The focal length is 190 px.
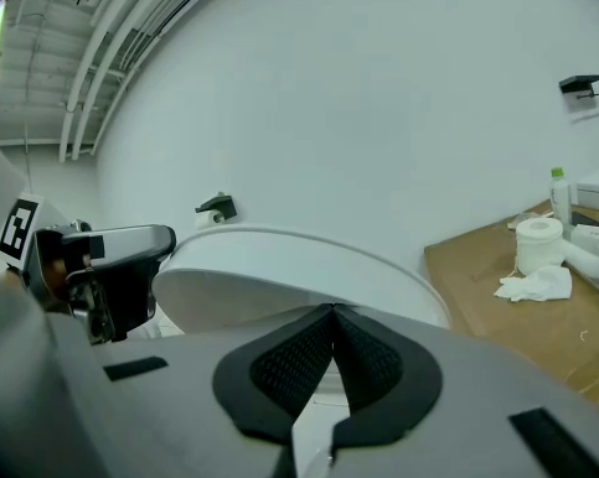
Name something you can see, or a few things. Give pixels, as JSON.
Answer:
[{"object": "lid", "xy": [293, 264]}]

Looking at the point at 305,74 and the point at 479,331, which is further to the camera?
the point at 305,74

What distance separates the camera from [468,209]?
0.47 metres

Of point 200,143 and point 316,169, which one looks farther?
point 200,143

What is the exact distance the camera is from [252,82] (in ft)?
2.12

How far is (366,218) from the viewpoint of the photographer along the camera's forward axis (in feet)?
2.07

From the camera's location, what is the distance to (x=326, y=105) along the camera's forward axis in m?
0.56

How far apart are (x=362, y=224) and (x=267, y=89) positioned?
26.63 inches

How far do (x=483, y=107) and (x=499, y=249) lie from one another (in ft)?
1.60

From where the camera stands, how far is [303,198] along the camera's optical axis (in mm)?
706

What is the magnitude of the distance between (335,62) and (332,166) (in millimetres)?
409

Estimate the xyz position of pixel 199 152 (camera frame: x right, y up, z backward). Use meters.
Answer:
(-0.530, 0.420, -0.862)

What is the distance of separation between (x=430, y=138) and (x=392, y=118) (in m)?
0.15

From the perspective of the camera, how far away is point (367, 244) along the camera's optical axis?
654 mm

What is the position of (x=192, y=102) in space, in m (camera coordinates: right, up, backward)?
(-0.609, 0.702, -0.803)

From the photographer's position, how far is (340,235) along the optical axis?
0.69 m

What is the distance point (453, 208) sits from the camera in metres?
0.50
